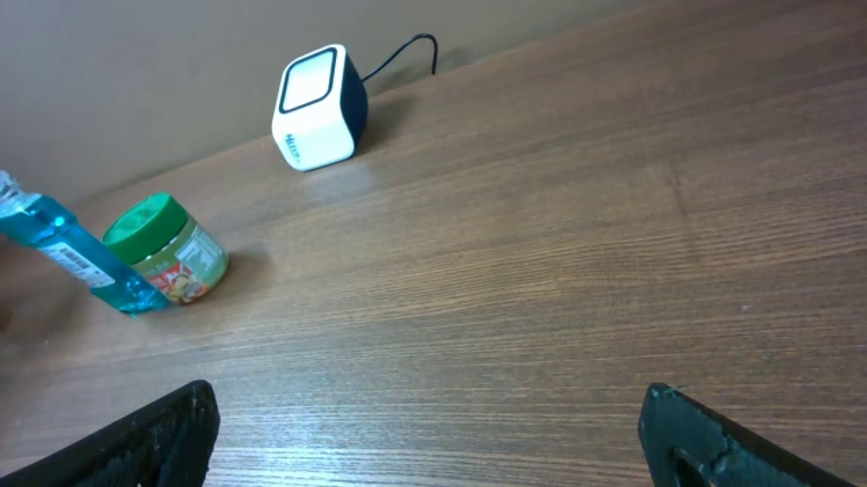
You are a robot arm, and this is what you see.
[request] Estimate the straight-line distance from the gripper tips to the small bottle seen at (37,222). Round it.
[reply] 42 cm.
